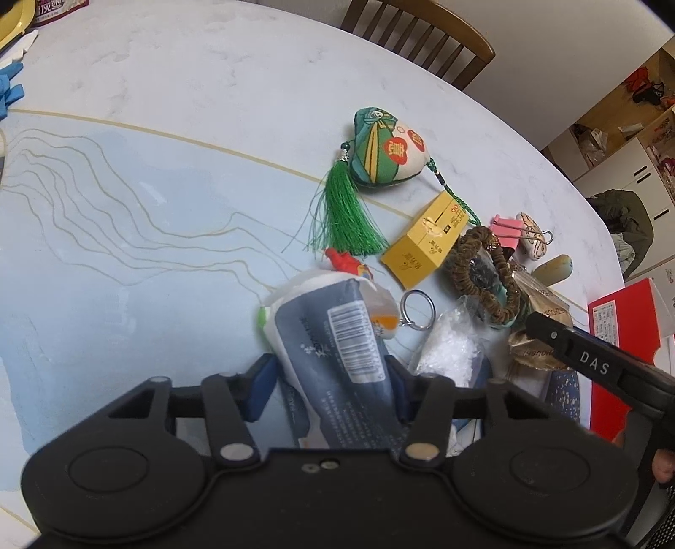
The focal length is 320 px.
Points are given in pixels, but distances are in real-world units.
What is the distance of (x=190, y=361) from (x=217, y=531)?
0.128m

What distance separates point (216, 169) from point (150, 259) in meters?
0.078

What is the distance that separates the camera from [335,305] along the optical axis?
0.131 m

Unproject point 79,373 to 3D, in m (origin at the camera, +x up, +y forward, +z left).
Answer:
(-0.046, 0.126, 0.137)

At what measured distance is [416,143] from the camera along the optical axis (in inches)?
8.68

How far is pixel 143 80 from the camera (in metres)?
0.201

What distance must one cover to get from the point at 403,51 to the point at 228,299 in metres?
1.017

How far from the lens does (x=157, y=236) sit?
168 mm

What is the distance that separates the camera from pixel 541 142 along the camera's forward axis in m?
1.032

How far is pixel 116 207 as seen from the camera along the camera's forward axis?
0.534 ft

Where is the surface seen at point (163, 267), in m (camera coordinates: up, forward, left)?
(0.012, 0.164, 0.097)

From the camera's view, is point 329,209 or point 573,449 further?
point 329,209

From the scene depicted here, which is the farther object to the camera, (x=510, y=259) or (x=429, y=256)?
(x=510, y=259)

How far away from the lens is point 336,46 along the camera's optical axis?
0.313 meters

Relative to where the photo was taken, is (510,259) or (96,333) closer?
(96,333)

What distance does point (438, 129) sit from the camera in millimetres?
315

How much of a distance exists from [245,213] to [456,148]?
0.258 meters

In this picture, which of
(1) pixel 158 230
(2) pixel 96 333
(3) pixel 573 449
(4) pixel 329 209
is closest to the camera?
(3) pixel 573 449

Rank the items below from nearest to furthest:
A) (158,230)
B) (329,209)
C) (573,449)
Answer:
(573,449), (158,230), (329,209)

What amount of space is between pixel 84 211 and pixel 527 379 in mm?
376

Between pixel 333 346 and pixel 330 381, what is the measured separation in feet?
0.051

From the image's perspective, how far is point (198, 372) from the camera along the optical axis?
153 millimetres

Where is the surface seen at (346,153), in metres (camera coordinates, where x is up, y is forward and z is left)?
(0.104, 0.227, -0.011)
